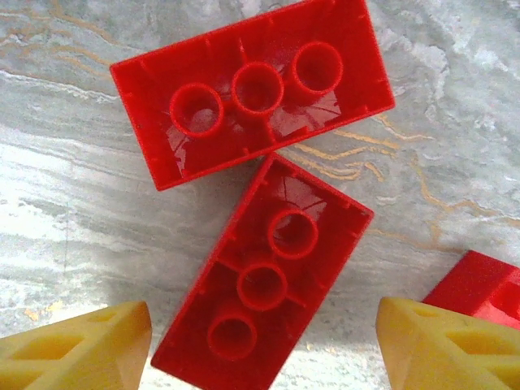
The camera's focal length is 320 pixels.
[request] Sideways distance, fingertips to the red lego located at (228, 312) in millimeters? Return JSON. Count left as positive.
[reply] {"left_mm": 9}
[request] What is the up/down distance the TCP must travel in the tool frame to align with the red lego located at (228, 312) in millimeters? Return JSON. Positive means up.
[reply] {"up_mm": 10}
